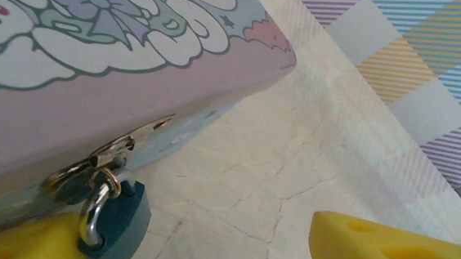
What horizontal-and-vertical displacement aligns the gripper with the pale blue cartoon-printed tin at (93,33)? I need it in centimetres.
left: 1.9 / up: 5.9
In the wrist camera image, what side-to-side and up-down translation aligns the tool tip with the small dark teal padlock at (116,225)? I need it in centimetres.
left: 2.1 / up: 0.7
